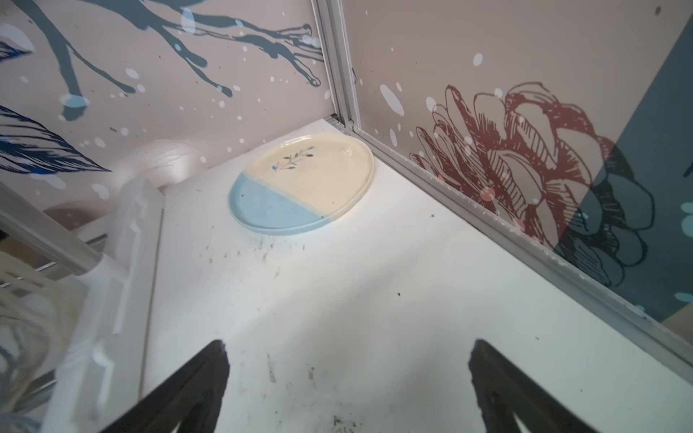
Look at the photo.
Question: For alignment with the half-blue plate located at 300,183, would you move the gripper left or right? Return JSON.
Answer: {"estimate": "left"}

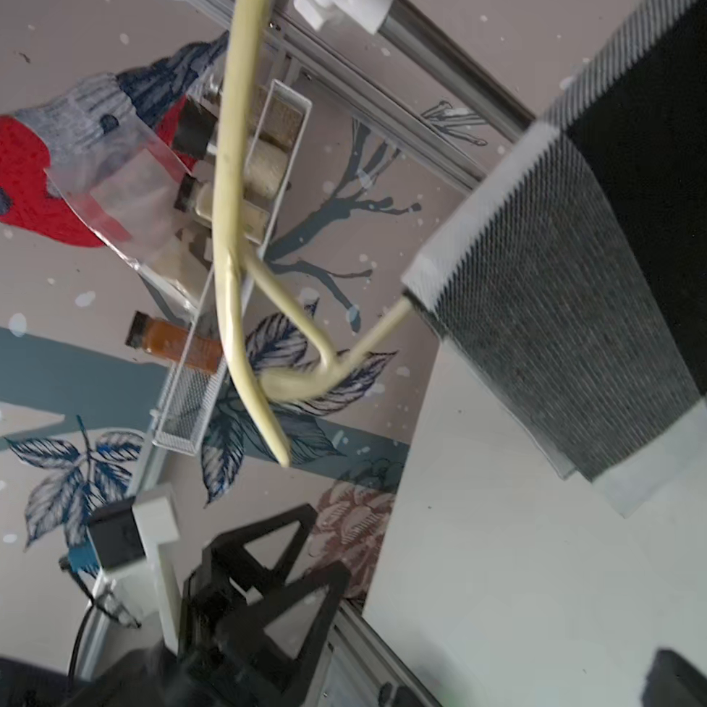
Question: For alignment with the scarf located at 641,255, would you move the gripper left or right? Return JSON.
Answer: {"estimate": "right"}

